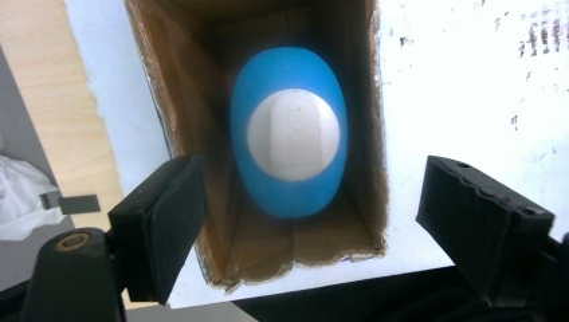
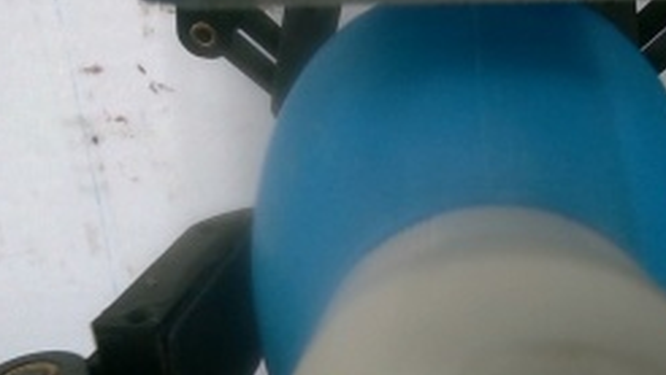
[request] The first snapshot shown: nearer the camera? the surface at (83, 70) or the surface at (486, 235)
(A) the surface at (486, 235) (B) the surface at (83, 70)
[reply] (A) the surface at (486, 235)
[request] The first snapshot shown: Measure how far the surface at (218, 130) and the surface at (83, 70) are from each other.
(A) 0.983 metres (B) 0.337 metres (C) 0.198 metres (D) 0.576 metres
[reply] (C) 0.198 metres
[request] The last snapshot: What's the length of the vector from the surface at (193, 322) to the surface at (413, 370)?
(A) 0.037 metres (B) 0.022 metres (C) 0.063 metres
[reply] (A) 0.037 metres
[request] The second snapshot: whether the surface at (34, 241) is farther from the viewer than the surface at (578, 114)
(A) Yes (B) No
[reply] (A) Yes
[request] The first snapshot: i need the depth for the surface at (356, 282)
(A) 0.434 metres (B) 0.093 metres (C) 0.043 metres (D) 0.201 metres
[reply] (A) 0.434 metres
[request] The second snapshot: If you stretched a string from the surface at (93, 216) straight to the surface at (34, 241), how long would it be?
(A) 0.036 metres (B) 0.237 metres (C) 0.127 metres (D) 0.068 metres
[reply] (A) 0.036 metres
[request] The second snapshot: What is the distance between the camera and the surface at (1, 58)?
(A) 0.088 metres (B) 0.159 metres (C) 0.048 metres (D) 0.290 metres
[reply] (D) 0.290 metres
